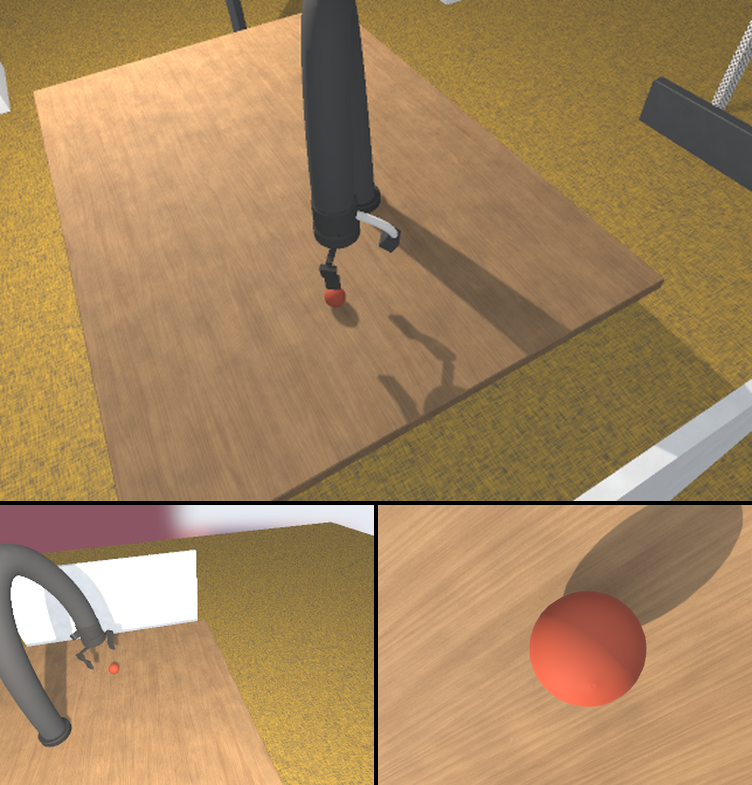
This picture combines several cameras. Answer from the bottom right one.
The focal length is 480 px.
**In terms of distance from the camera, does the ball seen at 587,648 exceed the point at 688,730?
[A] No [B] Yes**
A

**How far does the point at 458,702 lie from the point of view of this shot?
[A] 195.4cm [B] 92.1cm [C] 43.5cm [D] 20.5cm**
D

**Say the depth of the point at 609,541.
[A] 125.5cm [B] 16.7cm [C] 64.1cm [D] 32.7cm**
B

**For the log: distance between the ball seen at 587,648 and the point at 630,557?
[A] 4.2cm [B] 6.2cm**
A

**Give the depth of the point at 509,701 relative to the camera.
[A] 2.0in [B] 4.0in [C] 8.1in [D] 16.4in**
C

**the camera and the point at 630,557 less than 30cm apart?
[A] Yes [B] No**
A

